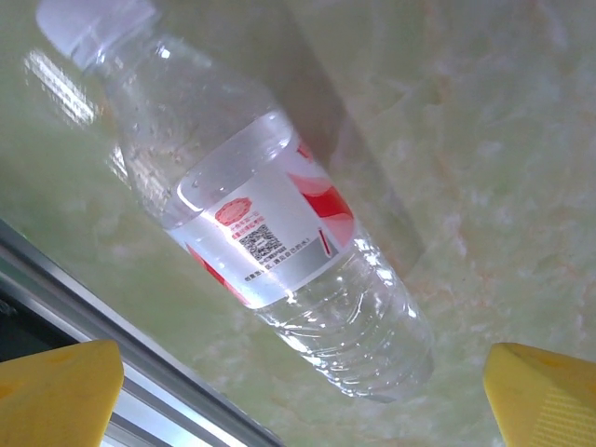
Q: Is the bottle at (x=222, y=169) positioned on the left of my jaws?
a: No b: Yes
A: b
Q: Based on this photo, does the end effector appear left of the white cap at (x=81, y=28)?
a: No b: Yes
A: a
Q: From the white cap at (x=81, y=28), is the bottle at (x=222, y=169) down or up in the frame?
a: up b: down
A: b
